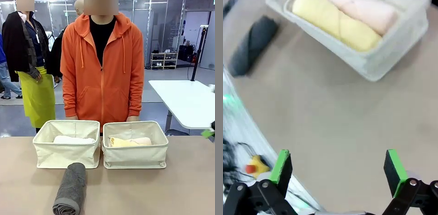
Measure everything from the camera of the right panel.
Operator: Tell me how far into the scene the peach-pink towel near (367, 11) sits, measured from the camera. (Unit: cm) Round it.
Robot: 31cm
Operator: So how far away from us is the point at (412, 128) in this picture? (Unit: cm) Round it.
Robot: 32cm
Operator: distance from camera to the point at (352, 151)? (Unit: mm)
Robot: 371mm
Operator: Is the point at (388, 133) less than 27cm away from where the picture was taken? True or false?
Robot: false
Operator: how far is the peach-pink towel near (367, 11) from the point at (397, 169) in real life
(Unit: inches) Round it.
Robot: 13in
